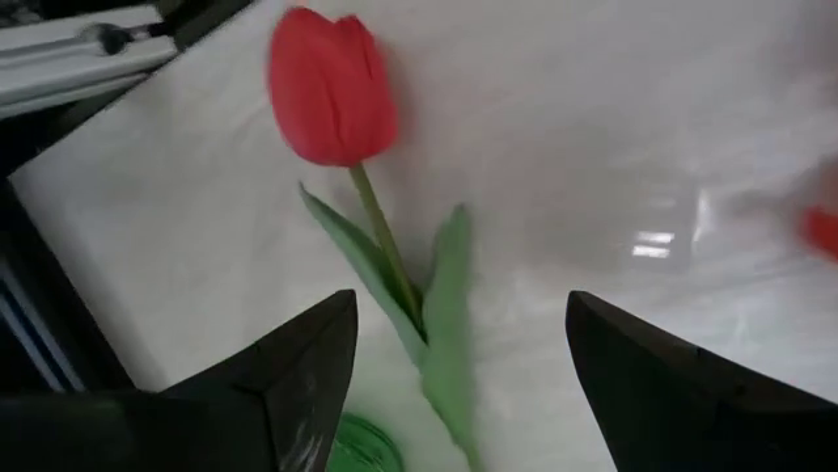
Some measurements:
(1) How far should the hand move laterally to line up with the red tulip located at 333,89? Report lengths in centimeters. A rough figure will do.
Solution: left: 4cm
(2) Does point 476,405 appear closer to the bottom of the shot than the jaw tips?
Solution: yes
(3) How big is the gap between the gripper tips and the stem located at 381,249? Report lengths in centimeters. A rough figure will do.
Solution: roughly 5cm
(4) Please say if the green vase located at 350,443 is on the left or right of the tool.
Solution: left
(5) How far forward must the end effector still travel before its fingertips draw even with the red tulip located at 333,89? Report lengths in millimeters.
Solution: roughly 33mm
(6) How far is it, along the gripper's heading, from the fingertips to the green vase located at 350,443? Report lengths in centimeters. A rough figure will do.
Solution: roughly 4cm
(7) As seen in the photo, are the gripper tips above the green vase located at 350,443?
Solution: yes
